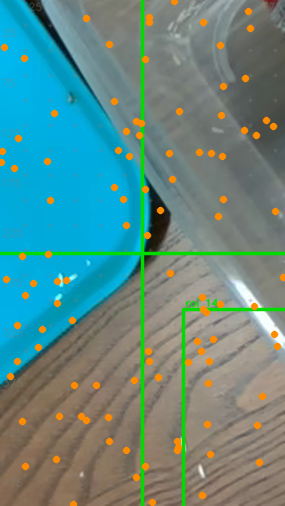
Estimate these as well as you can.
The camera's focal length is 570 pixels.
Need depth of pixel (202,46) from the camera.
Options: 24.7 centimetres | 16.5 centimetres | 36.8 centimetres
24.7 centimetres
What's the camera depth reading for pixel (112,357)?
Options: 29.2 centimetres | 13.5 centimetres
29.2 centimetres
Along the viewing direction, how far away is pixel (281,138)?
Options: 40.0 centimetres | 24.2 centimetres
24.2 centimetres
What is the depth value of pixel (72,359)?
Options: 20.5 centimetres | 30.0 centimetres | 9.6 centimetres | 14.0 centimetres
30.0 centimetres
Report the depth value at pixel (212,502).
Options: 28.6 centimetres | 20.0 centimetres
28.6 centimetres
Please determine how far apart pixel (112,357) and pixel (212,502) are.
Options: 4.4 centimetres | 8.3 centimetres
8.3 centimetres
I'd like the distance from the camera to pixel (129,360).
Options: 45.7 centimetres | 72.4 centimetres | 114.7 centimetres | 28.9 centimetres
28.9 centimetres
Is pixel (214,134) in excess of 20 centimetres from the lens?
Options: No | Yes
Yes
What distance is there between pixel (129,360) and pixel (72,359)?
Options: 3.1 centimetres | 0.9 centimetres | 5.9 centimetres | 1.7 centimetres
3.1 centimetres
